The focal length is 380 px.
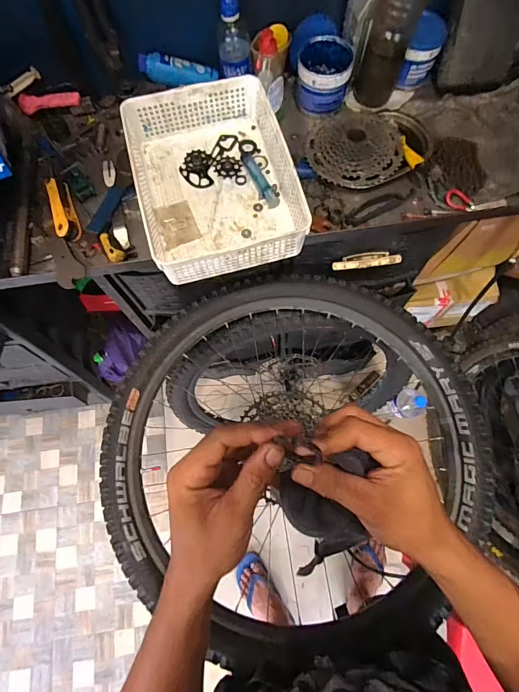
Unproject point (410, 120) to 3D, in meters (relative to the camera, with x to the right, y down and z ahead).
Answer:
(0.286, -0.429, 0.718)

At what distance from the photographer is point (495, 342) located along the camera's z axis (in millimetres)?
1116

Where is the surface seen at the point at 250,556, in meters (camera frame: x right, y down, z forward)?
(-0.030, 0.691, 1.238)

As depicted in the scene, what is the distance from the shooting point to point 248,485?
274 mm

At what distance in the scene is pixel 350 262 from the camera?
2.509 ft

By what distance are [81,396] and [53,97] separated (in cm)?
89.0

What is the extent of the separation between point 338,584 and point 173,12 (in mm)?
1486

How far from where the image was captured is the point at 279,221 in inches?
25.88

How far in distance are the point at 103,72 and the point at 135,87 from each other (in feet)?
0.209

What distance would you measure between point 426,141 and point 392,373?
65.5 cm

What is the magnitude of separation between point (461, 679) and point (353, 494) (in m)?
0.419

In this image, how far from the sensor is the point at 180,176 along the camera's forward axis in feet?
2.243

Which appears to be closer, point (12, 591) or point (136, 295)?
point (136, 295)

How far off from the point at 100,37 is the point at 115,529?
2.889 feet

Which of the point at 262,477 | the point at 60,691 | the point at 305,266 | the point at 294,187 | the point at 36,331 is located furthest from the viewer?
the point at 60,691

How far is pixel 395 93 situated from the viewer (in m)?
0.773

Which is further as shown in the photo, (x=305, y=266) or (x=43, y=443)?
(x=43, y=443)

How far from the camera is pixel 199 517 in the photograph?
272 mm

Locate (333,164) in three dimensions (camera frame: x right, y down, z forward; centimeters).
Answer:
(13.3, -32.9, 68.1)

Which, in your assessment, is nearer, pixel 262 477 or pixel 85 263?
pixel 262 477

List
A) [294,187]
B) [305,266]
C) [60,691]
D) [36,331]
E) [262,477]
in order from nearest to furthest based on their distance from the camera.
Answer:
1. [262,477]
2. [294,187]
3. [305,266]
4. [36,331]
5. [60,691]

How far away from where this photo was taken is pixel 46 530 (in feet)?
4.267

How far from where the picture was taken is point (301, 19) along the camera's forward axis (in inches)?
28.05
